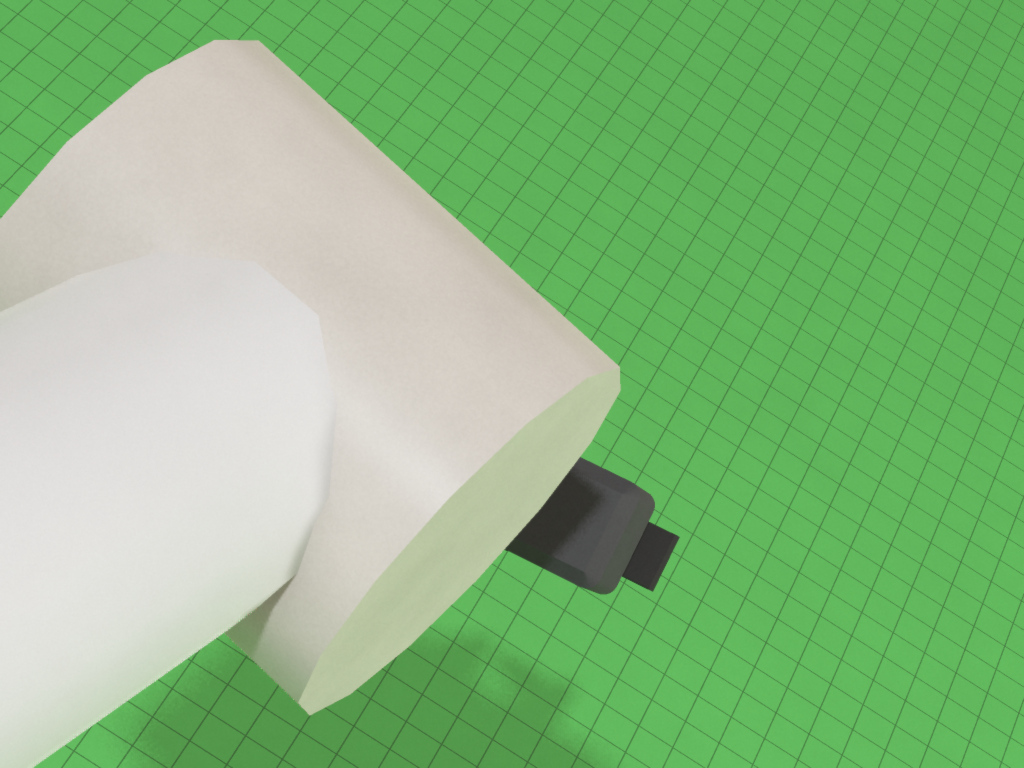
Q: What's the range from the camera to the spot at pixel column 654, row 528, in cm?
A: 73.9 cm
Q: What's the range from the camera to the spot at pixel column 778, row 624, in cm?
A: 130.7 cm
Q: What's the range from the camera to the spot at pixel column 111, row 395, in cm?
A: 50.6 cm
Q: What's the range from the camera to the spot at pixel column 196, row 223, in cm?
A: 56.2 cm
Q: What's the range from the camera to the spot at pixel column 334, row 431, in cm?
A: 55.2 cm
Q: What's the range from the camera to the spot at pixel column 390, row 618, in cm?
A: 59.0 cm
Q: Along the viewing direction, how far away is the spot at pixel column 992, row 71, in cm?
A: 167.4 cm
